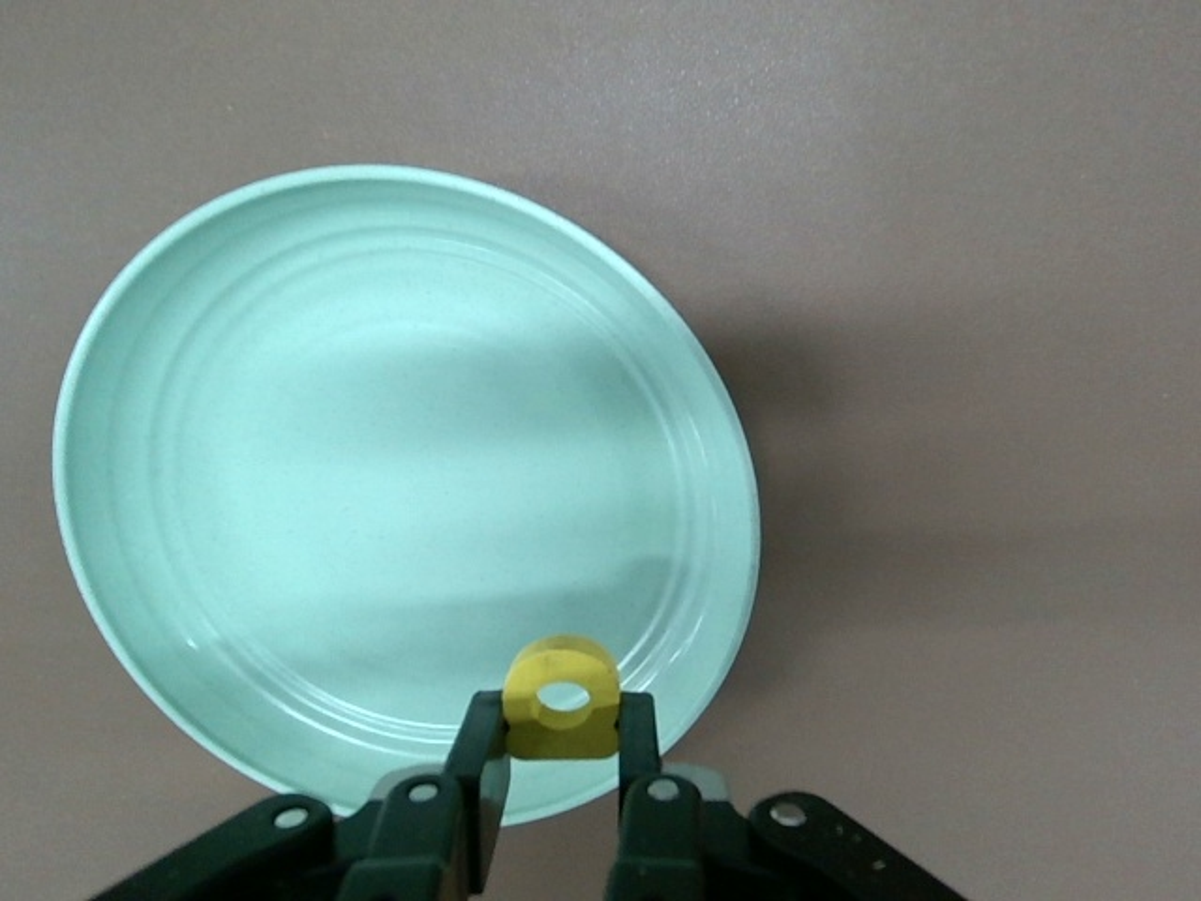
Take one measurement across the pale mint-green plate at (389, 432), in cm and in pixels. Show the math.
Real size ≈ 19.1 cm
Opposite edges: (66, 544), (732, 408)
Size in the image = sqrt((732 - 66)^2 + (544 - 408)^2) = 680 px
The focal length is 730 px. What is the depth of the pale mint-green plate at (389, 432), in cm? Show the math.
Depth = focal length * real size / size in the image = 730 * 19.1 / 680 = 20.5 cm
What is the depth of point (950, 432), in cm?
21.1
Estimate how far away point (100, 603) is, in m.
0.212
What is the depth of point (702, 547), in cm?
20.8
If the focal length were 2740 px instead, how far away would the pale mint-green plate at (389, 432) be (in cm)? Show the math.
Depth = focal length * real size / size in the image = 2740 * 19.1 / 680 = 77.0 cm
